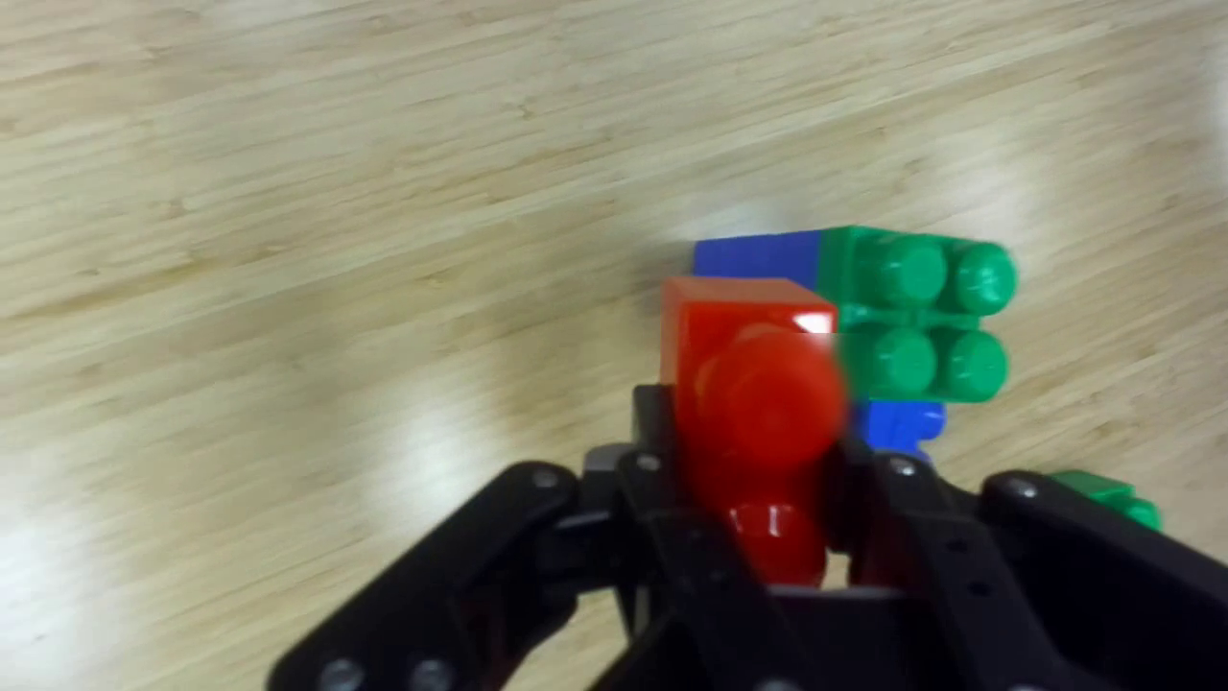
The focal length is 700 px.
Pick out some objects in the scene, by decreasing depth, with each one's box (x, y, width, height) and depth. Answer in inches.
- blue toy block: [853, 400, 93, 61], 14.6 in
- blue toy block: [693, 230, 128, 61], 11.0 in
- green toy block: [816, 226, 201, 176], 9.8 in

